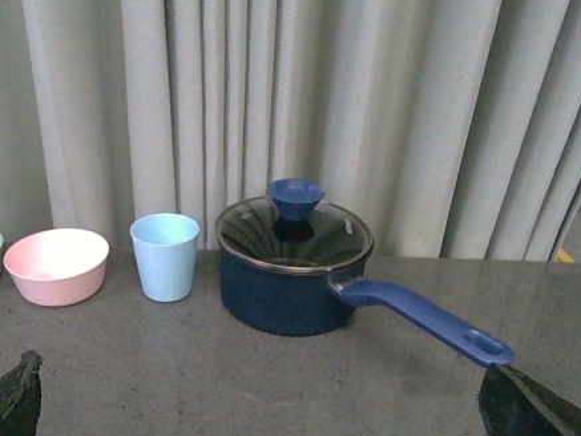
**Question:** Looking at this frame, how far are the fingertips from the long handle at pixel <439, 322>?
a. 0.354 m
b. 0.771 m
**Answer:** a

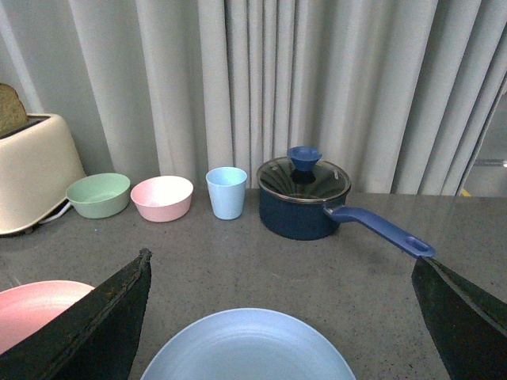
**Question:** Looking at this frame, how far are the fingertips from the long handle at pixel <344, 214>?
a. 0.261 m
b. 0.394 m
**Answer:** b

